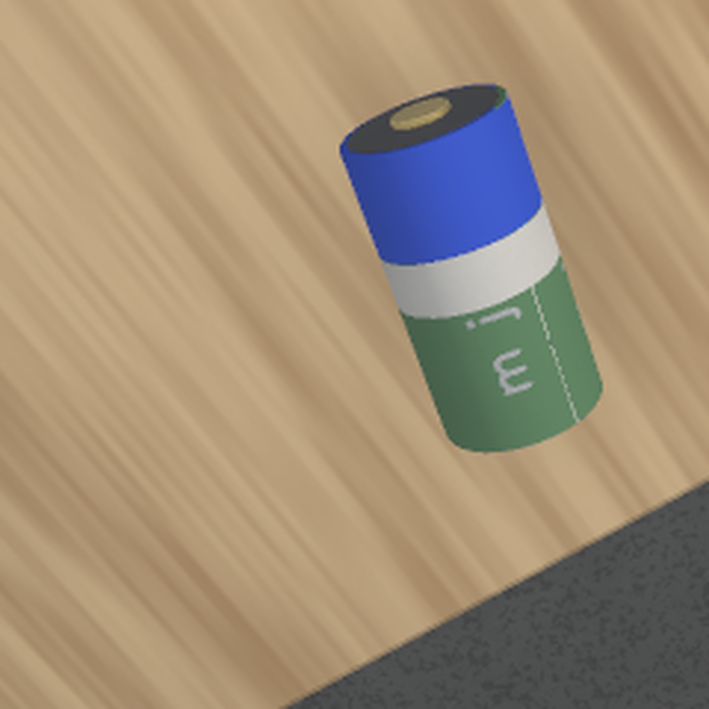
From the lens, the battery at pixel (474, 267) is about 20 cm away.
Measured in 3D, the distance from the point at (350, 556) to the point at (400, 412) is 3 cm.
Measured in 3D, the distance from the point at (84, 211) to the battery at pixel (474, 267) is 7 cm.
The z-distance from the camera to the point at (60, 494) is 25 cm.
